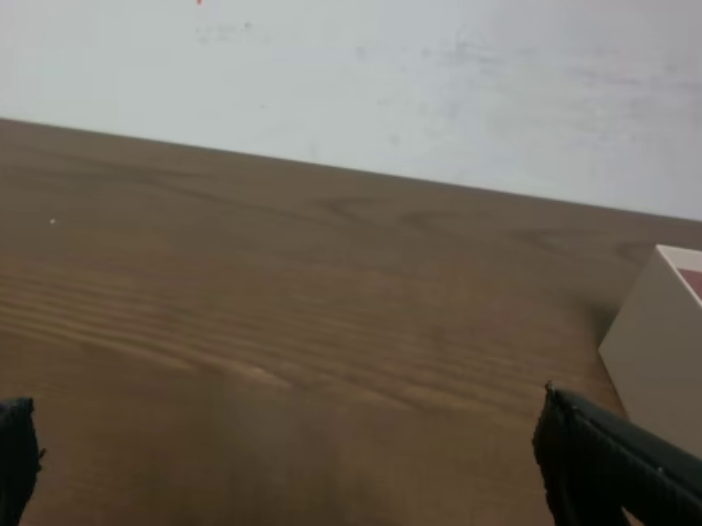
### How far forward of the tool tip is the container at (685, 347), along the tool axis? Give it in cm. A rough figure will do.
16 centimeters

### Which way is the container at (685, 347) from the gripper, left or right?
Right

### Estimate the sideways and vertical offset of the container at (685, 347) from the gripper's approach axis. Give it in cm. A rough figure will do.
Right: 22 centimeters and down: 10 centimeters

